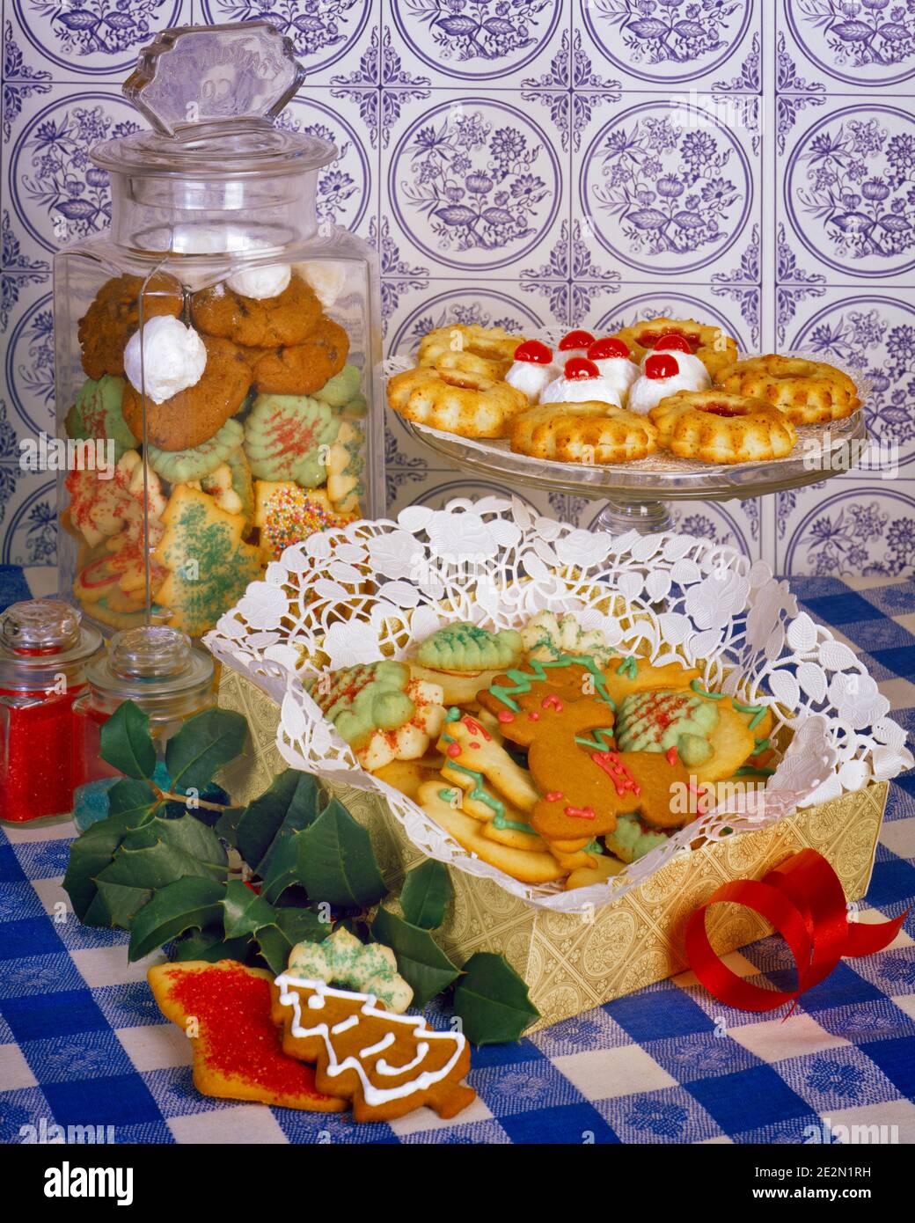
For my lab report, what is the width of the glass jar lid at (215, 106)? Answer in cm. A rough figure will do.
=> 12 cm
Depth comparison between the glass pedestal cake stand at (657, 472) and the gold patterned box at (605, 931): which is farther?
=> the glass pedestal cake stand
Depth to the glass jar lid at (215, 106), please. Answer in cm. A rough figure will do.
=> 125 cm
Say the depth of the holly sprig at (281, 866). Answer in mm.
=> 1046 mm
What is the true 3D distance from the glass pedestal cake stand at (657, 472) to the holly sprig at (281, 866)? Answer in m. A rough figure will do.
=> 0.31 m
